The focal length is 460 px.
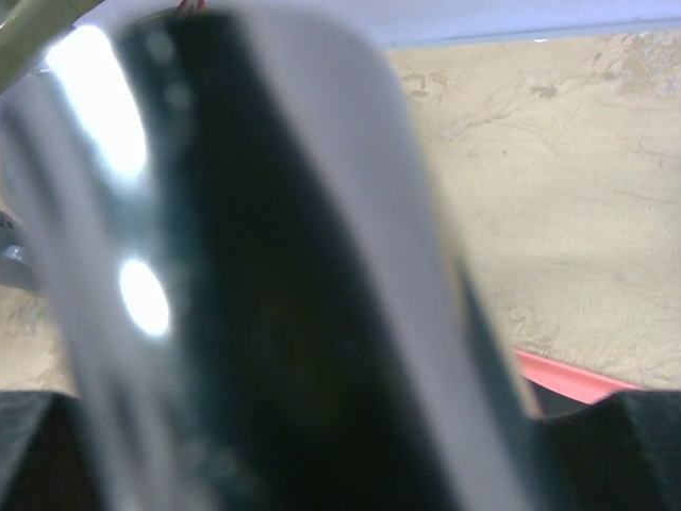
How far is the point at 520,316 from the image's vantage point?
33.7 cm

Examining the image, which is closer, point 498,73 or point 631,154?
point 631,154

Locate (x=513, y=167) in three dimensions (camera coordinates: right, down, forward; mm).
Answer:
(150, -76, 396)

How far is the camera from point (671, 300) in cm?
31.2

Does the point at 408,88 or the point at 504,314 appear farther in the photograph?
the point at 408,88

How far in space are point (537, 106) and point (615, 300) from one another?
0.194 metres

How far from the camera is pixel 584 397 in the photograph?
11.52 inches

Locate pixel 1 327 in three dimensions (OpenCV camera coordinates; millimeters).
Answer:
(-351, 74, 484)

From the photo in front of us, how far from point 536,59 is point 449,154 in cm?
13.6

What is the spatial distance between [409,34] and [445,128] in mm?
153

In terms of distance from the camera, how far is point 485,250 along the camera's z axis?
36.9 centimetres

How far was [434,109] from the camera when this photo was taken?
0.452 m

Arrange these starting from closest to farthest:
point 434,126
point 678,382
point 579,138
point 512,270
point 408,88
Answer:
point 678,382 → point 512,270 → point 579,138 → point 434,126 → point 408,88

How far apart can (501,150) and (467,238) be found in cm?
9.4

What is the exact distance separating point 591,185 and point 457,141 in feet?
0.400

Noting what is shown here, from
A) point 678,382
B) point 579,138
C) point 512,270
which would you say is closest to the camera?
point 678,382

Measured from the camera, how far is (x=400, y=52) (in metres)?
0.501

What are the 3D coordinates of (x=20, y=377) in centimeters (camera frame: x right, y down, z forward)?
(-30.7, 11.7, 44.8)

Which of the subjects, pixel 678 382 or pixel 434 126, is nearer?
pixel 678 382

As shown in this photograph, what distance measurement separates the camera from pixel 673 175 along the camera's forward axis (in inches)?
13.86

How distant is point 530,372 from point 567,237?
0.113 metres

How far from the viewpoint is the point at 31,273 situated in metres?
0.465

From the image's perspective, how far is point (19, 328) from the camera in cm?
47.6
